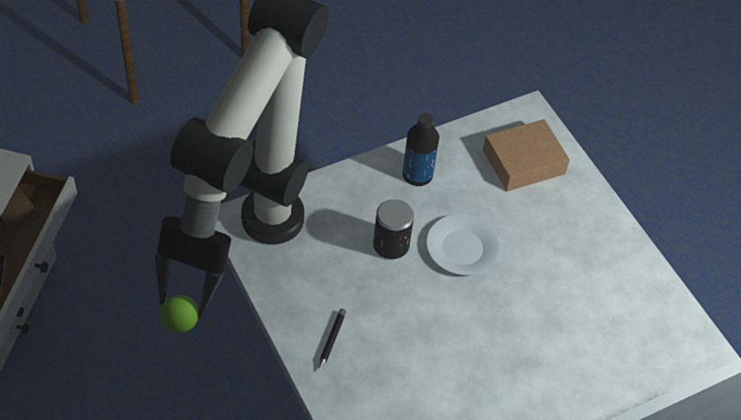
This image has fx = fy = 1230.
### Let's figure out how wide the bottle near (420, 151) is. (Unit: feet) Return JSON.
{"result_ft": 0.2}

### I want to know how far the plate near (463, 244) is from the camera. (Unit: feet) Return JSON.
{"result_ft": 8.2}

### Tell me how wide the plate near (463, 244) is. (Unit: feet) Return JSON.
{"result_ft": 0.5}

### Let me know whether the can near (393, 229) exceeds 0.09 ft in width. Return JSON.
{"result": true}

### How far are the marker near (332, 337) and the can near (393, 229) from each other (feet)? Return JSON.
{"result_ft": 0.8}

